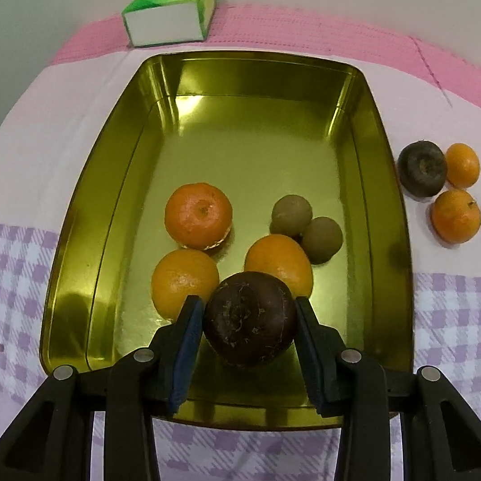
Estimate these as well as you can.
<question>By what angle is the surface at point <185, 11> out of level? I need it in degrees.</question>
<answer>89</answer>
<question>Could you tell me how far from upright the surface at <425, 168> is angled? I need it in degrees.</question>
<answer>57</answer>
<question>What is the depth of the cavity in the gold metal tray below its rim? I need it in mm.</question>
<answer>44</answer>
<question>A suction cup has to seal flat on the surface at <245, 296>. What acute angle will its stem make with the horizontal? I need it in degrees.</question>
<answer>67</answer>
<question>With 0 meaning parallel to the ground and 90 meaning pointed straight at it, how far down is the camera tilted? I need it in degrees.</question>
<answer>69</answer>
